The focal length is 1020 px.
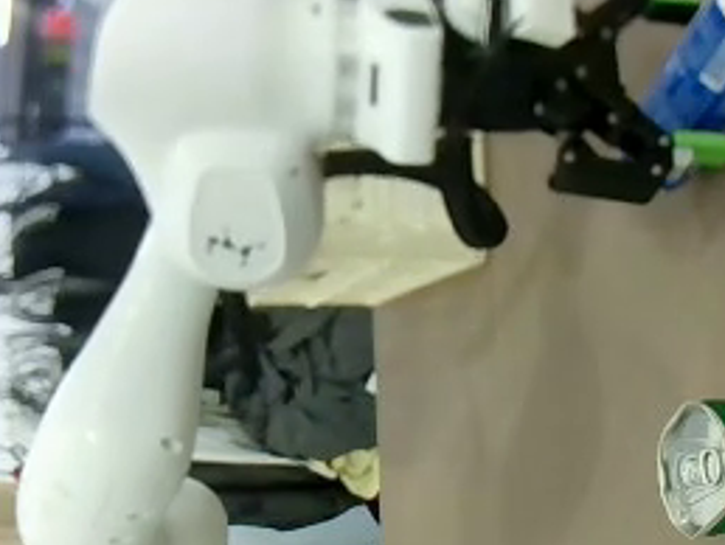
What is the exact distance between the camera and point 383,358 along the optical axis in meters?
1.256

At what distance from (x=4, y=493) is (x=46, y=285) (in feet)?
1.419

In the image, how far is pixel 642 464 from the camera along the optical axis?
0.646 m

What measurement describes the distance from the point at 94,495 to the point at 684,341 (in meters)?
0.369

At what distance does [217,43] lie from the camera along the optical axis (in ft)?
1.640

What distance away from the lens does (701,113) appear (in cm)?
52.6

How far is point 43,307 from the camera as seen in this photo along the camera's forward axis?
2061 mm

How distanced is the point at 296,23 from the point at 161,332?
8.01 inches

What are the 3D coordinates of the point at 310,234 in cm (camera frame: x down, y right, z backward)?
(-2.0, -2.8, -55.1)

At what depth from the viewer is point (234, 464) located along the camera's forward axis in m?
1.894

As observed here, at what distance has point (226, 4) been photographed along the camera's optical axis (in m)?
0.501

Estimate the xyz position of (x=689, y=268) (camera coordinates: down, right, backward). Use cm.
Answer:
(-0.3, 19.8, -59.8)

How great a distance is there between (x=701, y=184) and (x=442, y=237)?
34.8 centimetres

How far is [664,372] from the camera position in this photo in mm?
623

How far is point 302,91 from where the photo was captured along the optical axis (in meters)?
0.505

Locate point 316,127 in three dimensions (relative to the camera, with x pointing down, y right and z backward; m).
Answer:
(-0.073, -0.024, -0.515)
